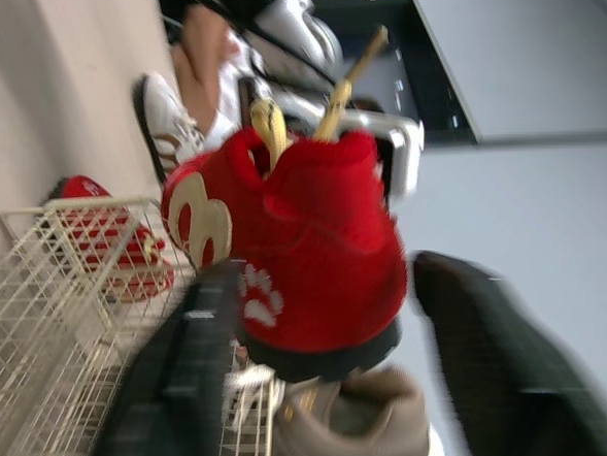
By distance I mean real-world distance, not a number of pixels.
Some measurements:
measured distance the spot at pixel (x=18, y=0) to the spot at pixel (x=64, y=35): 0.055 m
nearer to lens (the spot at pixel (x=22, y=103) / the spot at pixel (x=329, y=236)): the spot at pixel (x=329, y=236)
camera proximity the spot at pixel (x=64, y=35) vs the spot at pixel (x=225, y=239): the spot at pixel (x=225, y=239)
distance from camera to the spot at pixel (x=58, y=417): 0.303 m
